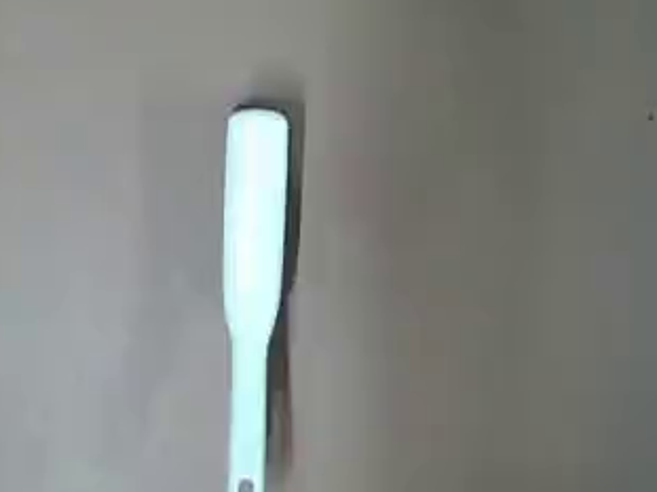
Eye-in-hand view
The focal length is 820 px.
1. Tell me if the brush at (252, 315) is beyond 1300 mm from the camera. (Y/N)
N
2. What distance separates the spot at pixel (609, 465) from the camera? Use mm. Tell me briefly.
Depth: 611 mm.
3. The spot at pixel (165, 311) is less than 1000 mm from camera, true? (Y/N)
Y
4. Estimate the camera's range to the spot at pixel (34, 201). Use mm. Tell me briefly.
562 mm from the camera.
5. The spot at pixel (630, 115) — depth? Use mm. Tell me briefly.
Estimated at 588 mm.
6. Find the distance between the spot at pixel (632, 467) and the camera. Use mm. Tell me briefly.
613 mm.
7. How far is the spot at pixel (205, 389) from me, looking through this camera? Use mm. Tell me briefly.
584 mm, roughly.
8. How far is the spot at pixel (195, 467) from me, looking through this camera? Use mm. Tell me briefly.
It's 589 mm away.
